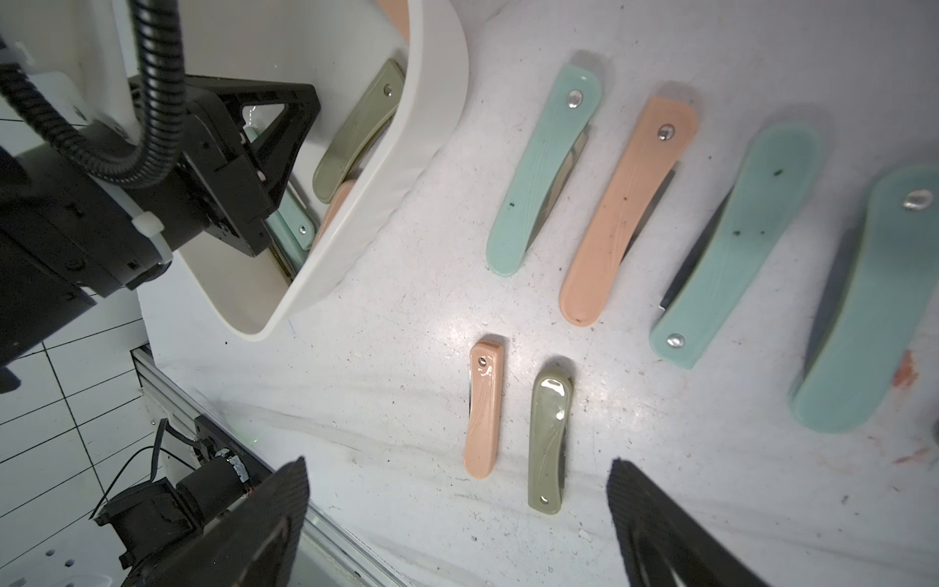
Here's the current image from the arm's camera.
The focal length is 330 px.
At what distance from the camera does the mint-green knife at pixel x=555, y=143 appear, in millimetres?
about 154 mm

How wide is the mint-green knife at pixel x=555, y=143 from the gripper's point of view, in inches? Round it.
about 1 in

